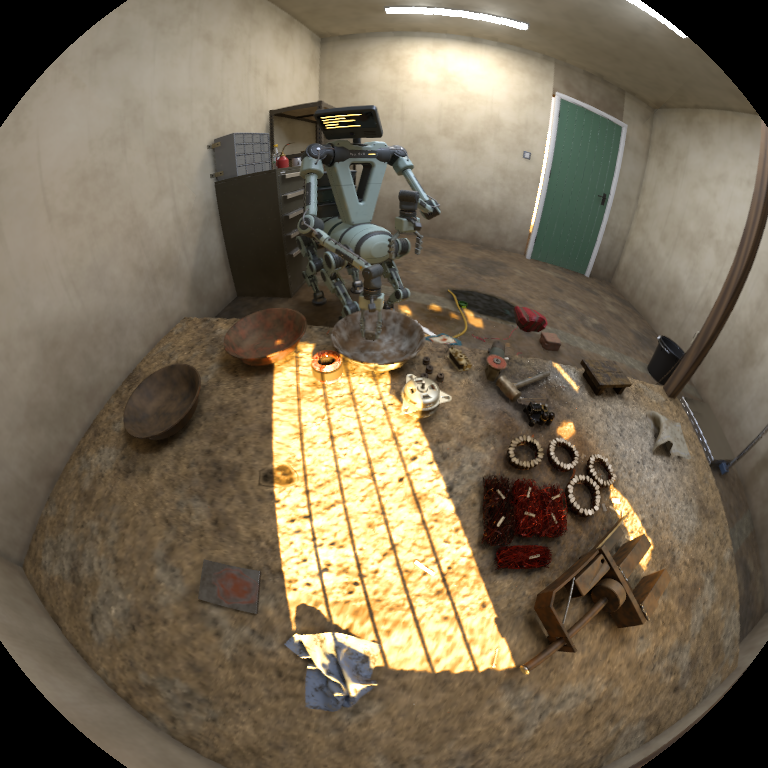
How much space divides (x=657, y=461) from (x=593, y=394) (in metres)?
0.425

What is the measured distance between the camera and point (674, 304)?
1.536m

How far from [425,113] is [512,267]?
1883mm

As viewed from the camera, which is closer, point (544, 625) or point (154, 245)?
point (544, 625)

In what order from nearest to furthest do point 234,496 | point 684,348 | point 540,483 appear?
point 234,496, point 540,483, point 684,348

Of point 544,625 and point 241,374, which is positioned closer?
point 544,625

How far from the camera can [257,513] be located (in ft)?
2.029

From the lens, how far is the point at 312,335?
3.787ft

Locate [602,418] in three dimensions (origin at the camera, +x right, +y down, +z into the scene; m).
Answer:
(0.877, 0.139, 0.872)

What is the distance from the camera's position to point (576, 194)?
6.543 ft

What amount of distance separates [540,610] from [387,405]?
0.743 m

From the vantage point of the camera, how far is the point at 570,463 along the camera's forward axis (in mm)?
713

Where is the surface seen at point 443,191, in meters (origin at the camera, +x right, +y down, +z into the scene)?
(0.643, -2.080, 2.463)

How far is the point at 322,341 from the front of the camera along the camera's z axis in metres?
1.124

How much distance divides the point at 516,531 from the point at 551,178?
3.209m

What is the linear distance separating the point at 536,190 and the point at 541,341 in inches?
83.79

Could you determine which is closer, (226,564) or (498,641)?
(498,641)

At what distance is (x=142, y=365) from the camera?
99.7 cm

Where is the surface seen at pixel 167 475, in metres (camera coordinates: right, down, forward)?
(-0.674, 0.285, 0.650)

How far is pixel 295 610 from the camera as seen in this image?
456mm

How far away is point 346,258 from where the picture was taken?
902 mm

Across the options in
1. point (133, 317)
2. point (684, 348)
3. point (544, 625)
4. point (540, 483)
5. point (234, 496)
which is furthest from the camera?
point (684, 348)

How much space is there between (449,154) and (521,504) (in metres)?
3.119
